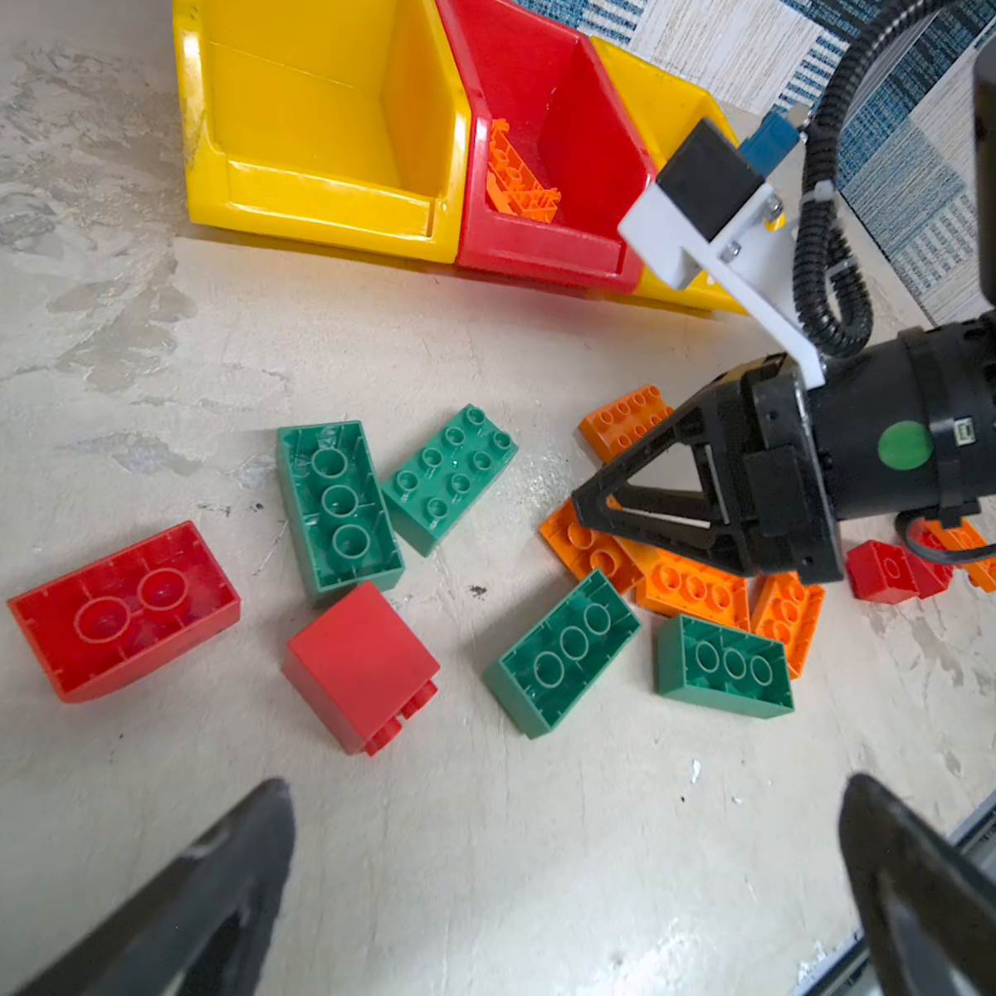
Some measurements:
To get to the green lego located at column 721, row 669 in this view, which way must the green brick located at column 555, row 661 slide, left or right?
Right
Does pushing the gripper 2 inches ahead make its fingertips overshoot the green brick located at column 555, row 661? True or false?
False
